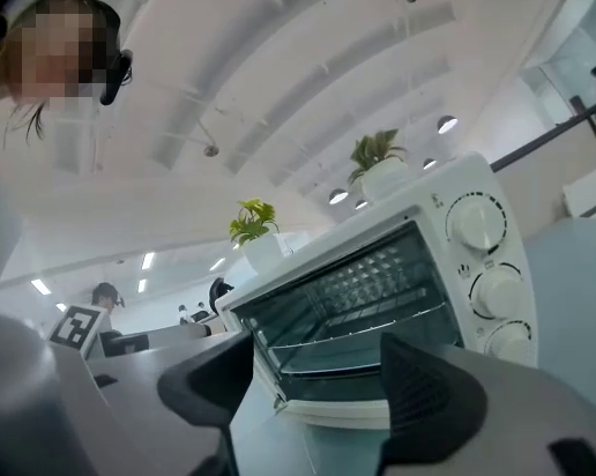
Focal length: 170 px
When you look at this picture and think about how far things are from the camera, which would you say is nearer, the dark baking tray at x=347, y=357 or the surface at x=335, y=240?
the surface at x=335, y=240
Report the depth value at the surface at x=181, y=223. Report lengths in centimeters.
about 255.9 centimeters
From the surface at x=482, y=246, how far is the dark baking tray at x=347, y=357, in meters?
about 0.226 meters
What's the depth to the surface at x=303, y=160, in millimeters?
about 3968 millimeters
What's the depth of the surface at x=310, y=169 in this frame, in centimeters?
about 426.9 centimeters
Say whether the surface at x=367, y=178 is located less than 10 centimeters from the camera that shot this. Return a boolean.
false
